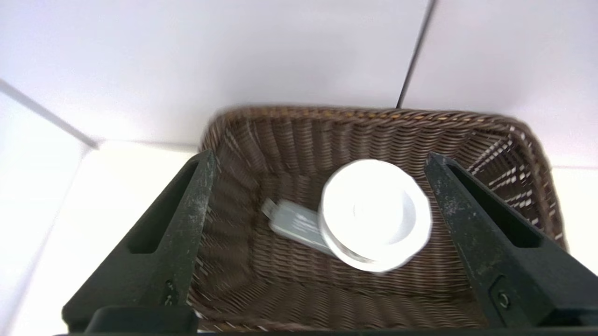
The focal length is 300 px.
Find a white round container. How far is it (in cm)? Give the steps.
Location: (374, 206)
Opposite edges: (332, 175), (413, 255)
Size in pixels = √((413 − 332)² + (255 − 175)²) = 114 px
Real size ≈ 10.7 cm
Depth = focal length × real size / size in pixels = 300 × 10.7 / 114 = 28.2 cm
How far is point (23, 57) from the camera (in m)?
0.279
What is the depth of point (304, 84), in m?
0.274
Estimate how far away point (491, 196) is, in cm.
9.4
